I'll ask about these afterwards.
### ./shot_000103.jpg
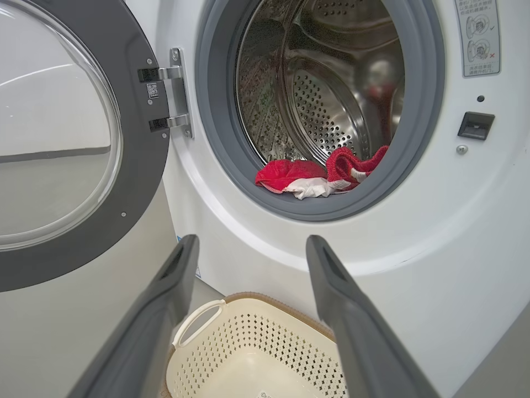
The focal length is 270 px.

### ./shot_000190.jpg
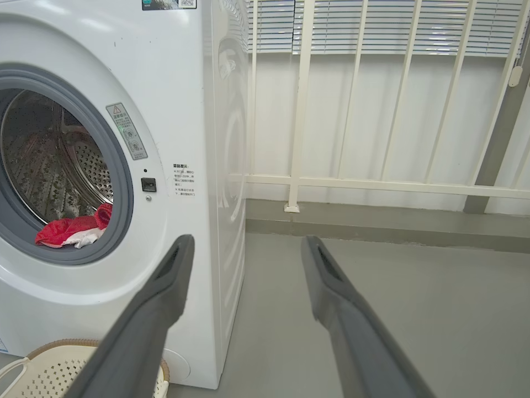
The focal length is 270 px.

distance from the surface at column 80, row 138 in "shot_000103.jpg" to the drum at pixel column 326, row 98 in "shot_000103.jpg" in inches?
Approximately 20.8 inches.

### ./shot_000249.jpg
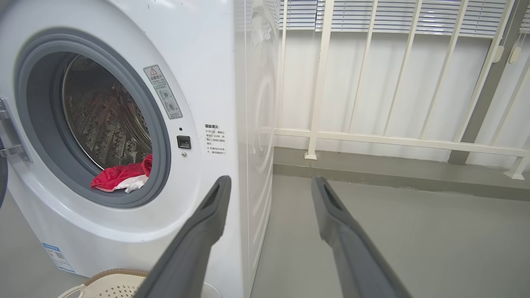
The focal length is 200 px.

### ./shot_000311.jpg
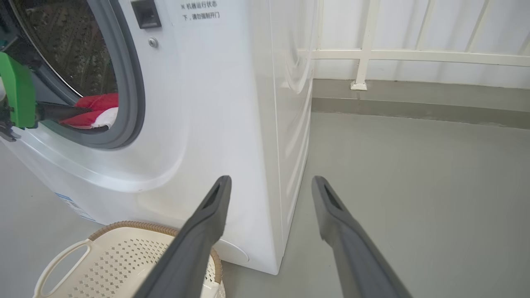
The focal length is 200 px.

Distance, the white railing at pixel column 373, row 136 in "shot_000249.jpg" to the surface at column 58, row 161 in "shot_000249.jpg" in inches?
48.1 inches

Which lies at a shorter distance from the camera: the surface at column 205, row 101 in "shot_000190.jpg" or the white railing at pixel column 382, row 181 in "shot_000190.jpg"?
The surface at column 205, row 101 in "shot_000190.jpg" is closer.

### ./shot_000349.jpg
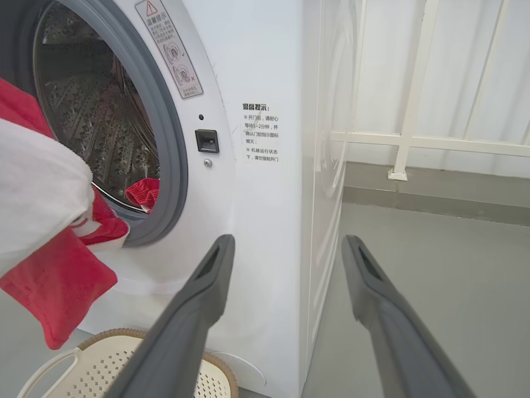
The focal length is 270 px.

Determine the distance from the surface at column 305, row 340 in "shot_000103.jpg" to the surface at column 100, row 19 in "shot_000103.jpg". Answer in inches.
Approximately 21.7 inches.

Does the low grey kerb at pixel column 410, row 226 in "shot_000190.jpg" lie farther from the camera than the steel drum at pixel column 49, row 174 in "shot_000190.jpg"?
Yes.

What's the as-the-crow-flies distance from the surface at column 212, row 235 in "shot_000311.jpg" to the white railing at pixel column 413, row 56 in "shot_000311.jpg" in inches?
Around 40.2 inches.

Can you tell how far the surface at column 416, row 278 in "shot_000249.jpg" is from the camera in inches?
I'd say 22.6 inches.

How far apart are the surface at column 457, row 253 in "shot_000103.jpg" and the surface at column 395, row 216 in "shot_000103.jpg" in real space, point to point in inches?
roughly 2.7 inches

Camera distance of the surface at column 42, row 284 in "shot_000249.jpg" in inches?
I'd say 21.4 inches.

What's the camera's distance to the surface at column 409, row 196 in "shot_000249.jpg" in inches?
It's 37.4 inches away.

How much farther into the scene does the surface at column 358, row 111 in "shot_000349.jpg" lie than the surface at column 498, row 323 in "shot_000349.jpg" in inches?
By about 17.5 inches.

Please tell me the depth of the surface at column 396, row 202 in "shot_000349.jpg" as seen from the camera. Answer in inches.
Roughly 36.4 inches from the viewpoint.

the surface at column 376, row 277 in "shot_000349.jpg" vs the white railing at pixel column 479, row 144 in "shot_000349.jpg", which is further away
The white railing at pixel column 479, row 144 in "shot_000349.jpg" is farther.

